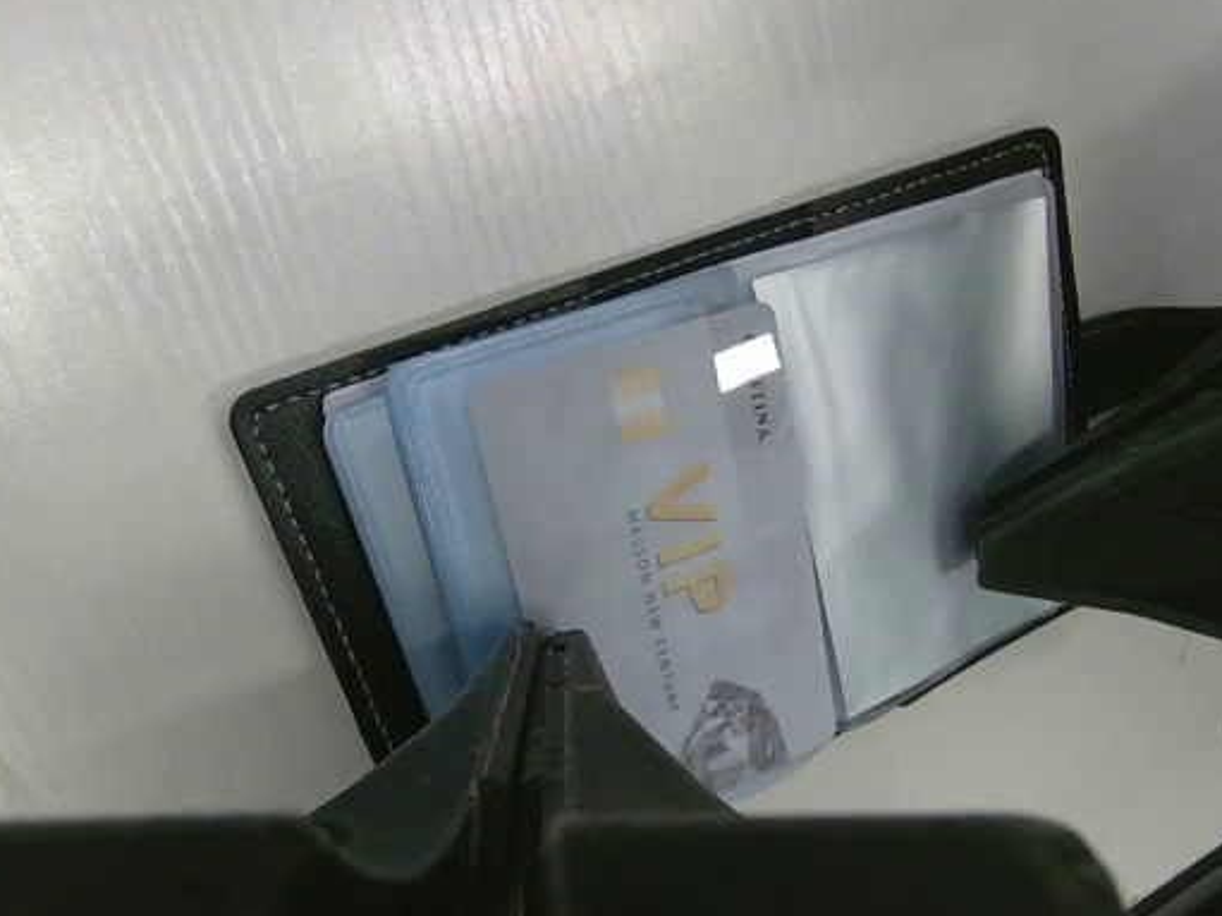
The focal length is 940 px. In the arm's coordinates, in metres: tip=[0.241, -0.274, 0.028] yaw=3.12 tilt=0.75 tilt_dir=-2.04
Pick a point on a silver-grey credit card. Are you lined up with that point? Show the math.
Silver-grey credit card: pixel (639, 460)
Going straight down, the gripper lands at: (520, 624)
Offset right in the image: about 0.016 m
Offset up in the image: about 0.029 m
Image right, in the arm's axes = (cos(yaw), sin(yaw)) = (cos(3.12), sin(3.12)) = (-1.000, 0.022)
Image up, in the arm's axes = (-sin(yaw), cos(yaw)) = (-0.022, -1.000)
Move = offset right * image right + offset up * image up = 0.016 * (-1.000, 0.022) + 0.029 * (-0.022, -1.000) = (-0.017, -0.029) m
Goal = tip + move = (0.241, -0.274) + (-0.017, -0.029) = (0.224, -0.303) m
Length of the move = sqrt((-0.017)^2 + (-0.029)^2) = 0.034 m
Lined up (within 0.02 m)? 0.034 >= 0.02, so no
